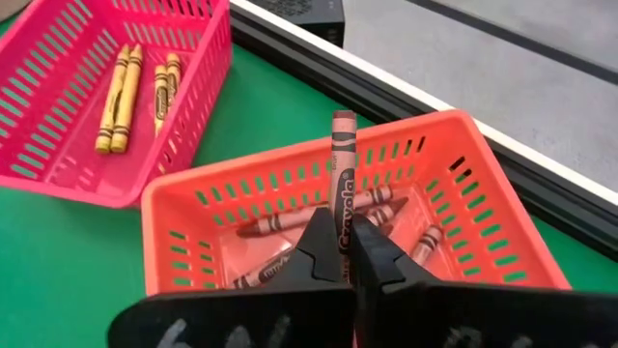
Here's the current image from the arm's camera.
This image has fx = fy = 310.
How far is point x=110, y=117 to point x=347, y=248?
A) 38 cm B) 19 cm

B

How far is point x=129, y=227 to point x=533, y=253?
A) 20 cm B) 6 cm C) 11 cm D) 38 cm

A

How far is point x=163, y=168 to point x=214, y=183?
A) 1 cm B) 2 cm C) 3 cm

C

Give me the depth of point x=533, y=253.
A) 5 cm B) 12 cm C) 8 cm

B

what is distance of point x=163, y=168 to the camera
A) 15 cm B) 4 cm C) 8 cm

A

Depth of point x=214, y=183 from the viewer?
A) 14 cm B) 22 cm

A

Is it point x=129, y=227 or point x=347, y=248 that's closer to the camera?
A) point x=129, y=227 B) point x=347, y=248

B

